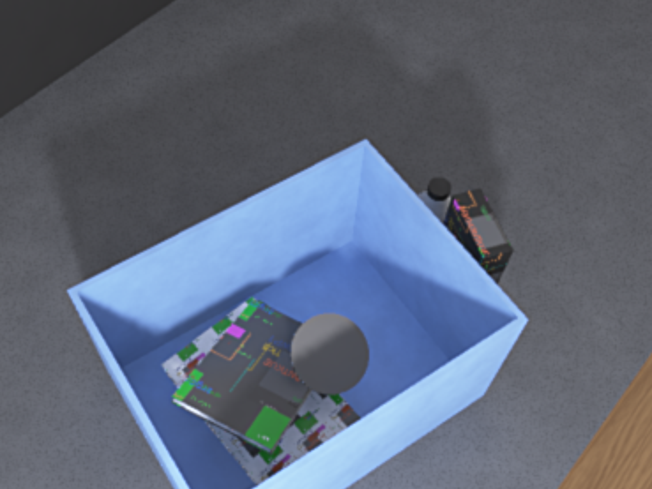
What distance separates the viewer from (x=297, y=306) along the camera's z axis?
106.2 cm

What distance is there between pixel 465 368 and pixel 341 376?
0.523 feet

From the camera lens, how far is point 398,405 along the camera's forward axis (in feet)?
2.51

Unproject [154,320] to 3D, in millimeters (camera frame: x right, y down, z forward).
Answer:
(-218, 97, 958)

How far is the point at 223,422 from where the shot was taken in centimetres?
83.5

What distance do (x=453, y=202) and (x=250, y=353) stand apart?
12.16 inches

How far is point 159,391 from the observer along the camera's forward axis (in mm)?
985

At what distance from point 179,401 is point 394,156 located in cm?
56.1

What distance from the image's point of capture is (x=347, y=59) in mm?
1335

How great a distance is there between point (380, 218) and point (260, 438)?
1.101ft

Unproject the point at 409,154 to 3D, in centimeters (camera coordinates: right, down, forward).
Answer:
(13.3, -14.4, 122.4)

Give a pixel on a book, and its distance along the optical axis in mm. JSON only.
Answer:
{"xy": [248, 378], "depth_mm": 888}

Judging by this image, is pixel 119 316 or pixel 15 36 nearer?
pixel 119 316

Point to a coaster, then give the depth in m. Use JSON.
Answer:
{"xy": [329, 353], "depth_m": 0.908}

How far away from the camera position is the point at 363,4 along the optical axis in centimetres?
141.3

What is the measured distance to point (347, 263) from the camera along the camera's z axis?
1103 mm

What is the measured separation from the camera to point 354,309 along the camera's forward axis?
1.06 m
